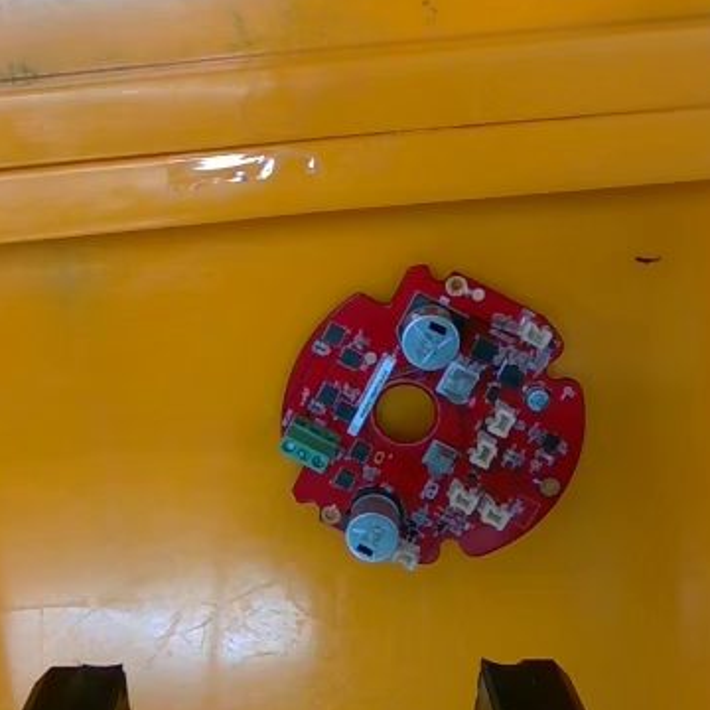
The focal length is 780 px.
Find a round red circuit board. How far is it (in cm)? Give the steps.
Pixel: (499, 444)
Edge pixels: (328, 319), (538, 522)
Span in pixels = sqrt((538 - 328)^2 + (522 - 319)^2) = 292 px
Physical span: about 9.1 cm
Distance = focal length * physical span / span in pixels = 780 * 9.1 / 292 = 24.3 cm
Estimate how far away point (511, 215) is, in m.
0.229
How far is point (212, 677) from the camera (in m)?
0.279
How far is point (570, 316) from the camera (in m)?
0.239
